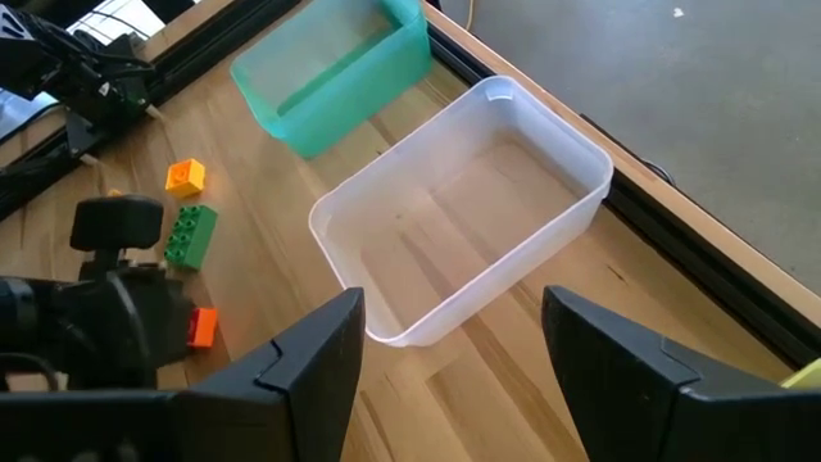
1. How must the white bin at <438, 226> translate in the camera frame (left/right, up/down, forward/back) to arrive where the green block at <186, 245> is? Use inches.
9.6 left; 0.7 down; 2.3 forward
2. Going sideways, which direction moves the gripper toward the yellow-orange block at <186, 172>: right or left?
left
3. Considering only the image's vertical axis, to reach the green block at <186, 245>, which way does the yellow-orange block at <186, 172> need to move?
down
